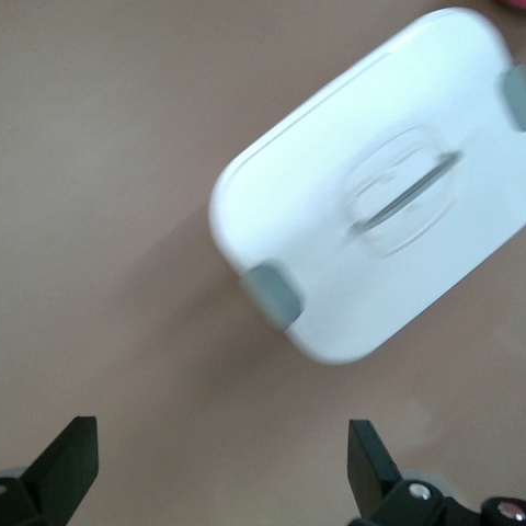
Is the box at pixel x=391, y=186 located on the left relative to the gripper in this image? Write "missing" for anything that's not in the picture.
no
